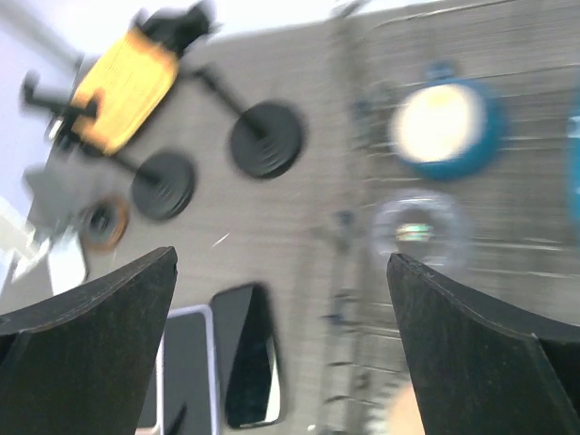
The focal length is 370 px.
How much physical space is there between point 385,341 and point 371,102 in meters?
0.275

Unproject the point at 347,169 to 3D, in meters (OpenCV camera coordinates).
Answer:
(0.067, -0.056, 0.433)

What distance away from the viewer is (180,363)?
0.429m

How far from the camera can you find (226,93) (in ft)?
1.253

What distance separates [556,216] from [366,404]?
0.818 feet

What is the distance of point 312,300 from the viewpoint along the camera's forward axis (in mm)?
403

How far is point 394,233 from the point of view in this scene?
263 mm

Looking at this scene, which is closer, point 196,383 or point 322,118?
point 196,383

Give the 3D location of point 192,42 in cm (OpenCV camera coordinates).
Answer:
(-8.5, -15.3, 31.9)

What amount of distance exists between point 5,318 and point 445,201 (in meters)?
0.243

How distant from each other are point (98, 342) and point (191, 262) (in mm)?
399

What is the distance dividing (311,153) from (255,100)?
5.07 inches

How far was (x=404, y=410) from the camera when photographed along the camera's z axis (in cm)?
23.5

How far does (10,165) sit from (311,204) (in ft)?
1.979

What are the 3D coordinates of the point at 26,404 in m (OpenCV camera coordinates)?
(-0.048, 0.034, 0.067)

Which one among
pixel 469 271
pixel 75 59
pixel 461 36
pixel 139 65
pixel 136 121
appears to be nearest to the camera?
pixel 469 271

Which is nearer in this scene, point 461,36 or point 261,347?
point 261,347

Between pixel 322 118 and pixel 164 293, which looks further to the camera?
pixel 322 118

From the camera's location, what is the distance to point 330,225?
42.1 centimetres

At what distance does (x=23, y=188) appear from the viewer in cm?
69.9

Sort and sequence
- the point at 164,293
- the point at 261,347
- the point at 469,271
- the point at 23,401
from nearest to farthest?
the point at 23,401 → the point at 164,293 → the point at 469,271 → the point at 261,347

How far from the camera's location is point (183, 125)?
1.833ft

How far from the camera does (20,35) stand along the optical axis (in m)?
0.673
